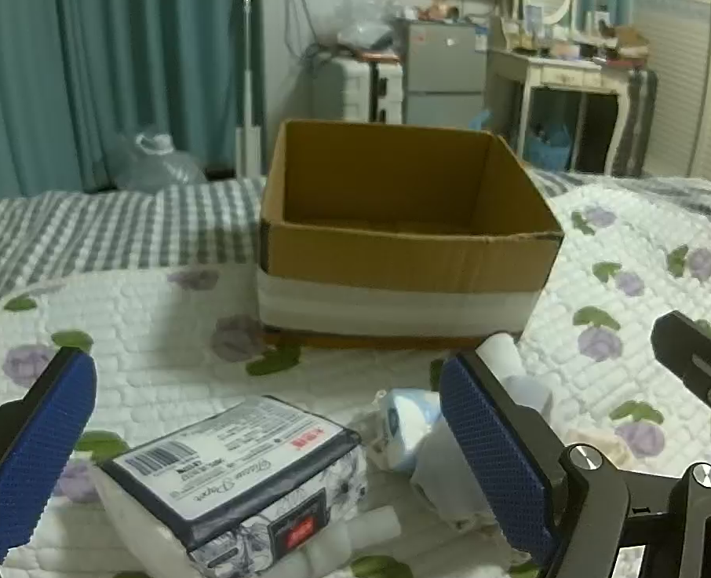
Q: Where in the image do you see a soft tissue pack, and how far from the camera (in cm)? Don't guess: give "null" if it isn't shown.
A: x=241, y=491, 19.1 cm
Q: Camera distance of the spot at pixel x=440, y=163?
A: 46.9 cm
